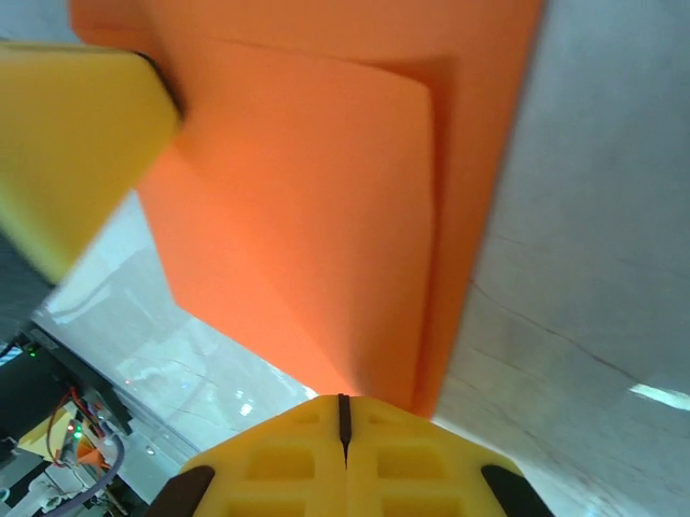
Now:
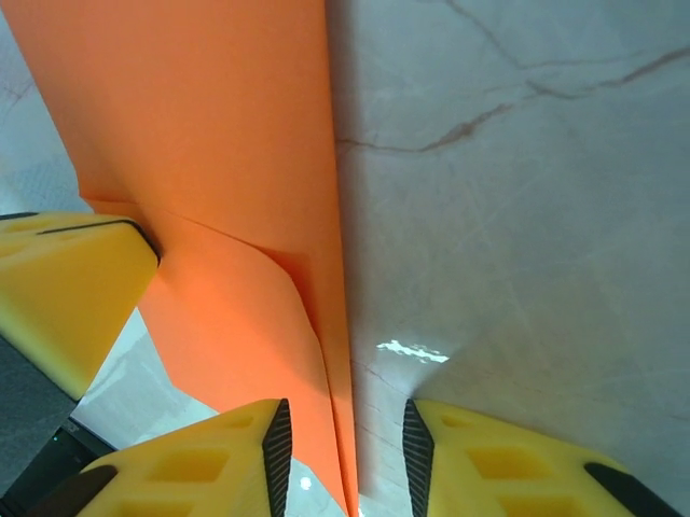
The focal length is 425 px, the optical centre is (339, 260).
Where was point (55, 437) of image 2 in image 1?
[32, 352]
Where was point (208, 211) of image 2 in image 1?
[255, 19]
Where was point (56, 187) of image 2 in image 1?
[29, 15]
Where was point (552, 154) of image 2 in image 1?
out of view
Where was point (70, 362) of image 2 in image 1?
[39, 221]
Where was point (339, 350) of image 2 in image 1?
[423, 242]
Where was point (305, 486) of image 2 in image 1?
hidden
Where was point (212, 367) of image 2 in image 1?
[223, 273]
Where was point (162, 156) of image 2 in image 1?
out of view
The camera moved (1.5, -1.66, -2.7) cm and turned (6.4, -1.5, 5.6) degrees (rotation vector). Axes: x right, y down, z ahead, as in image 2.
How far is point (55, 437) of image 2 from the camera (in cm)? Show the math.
Match in image 1: (32, 352)
Lens distortion: small
Without the rotation = (32, 352) rotated by (-6.4, 1.5, -5.6) degrees = (51, 431)
Disparity in y = 431 - 437 = -6 px, too small to triangulate
Depth: about 39.4 cm
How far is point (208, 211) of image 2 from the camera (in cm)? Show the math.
Match in image 1: (255, 19)
Lens distortion: small
Without the rotation = (255, 19) rotated by (-6.4, 1.5, -5.6) degrees = (251, 87)
Disparity in y = 87 - 211 = -124 px
Pixels from centre = 87 - 260 = -173 px
Depth = (focal length * move down - pixels from centre * move ahead) / disparity = (425 * (-1.66) - (-173) * (-2.7)) / (-124) = (-705.5 - 467.1) / (-124) = -1172.6 / (-124) = 9.5 cm
